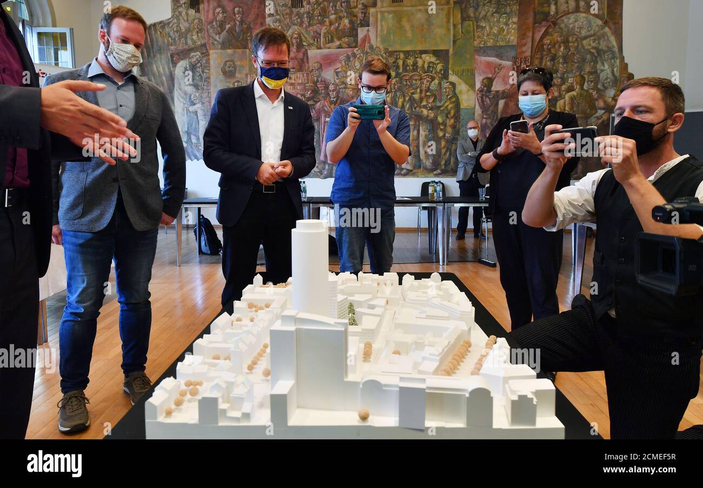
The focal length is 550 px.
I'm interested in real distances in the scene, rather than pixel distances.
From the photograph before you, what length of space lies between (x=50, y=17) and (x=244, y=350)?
32.4 feet

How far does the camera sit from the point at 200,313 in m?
4.99

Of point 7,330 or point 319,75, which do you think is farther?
point 319,75

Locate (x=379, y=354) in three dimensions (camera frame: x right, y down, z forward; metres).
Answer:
(0.09, 0.34, 1.68)

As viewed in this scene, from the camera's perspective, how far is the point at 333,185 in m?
3.66

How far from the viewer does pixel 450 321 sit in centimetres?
190

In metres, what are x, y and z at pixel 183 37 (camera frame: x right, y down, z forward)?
(-3.19, -3.93, 10.39)

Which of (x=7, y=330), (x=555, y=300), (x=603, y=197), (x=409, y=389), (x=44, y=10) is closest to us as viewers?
(x=409, y=389)

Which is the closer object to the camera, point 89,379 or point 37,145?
point 37,145

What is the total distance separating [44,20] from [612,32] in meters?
9.92

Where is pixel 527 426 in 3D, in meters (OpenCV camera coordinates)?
(0.40, 0.41, 1.24)

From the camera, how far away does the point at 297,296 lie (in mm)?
1546

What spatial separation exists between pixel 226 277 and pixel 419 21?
848 cm

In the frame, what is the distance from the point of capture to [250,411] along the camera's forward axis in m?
1.27

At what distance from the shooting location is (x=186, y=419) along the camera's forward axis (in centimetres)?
129

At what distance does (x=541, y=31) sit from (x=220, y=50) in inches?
235

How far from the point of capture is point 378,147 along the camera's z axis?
3570 mm

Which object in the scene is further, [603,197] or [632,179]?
[603,197]

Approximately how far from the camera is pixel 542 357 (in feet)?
6.63

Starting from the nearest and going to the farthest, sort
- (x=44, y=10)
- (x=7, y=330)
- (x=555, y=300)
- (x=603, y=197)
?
(x=7, y=330) < (x=603, y=197) < (x=555, y=300) < (x=44, y=10)

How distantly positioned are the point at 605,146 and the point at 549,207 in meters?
0.53

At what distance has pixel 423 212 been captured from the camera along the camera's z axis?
1084cm
